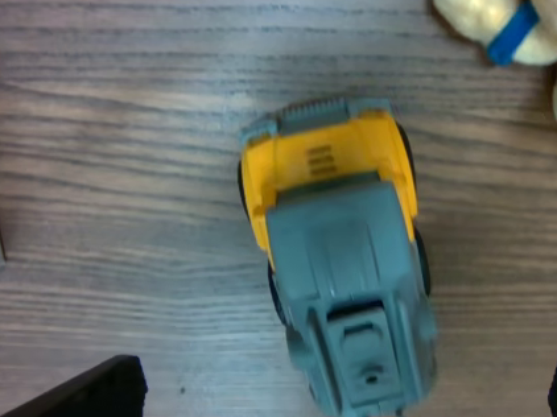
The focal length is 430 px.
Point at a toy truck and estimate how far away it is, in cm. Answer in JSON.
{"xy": [338, 285], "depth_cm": 12.3}
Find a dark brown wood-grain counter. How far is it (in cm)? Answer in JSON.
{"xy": [122, 161], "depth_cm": 17.4}
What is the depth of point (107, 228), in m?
0.18
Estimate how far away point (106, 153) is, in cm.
17.3
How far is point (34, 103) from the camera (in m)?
0.16
